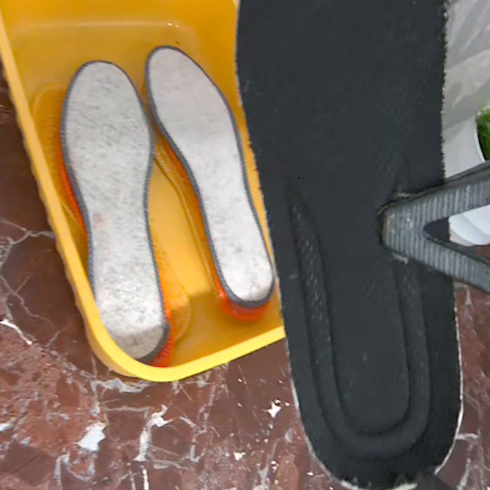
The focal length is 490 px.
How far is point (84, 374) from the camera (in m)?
0.370
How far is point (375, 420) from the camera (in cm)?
20.3
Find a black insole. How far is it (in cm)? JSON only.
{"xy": [340, 30], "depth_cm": 19.1}
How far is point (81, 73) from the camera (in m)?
0.443
